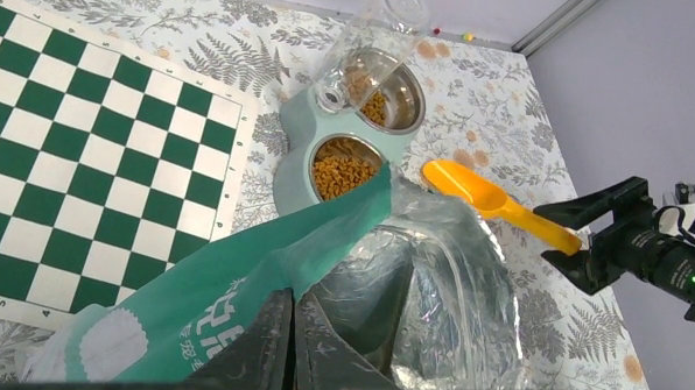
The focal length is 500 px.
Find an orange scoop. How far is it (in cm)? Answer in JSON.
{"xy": [447, 175], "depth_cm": 69.2}
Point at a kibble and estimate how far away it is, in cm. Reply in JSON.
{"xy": [343, 171], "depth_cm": 61.6}
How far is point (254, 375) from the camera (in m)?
0.08
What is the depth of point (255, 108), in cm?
62.6
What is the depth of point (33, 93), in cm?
50.9
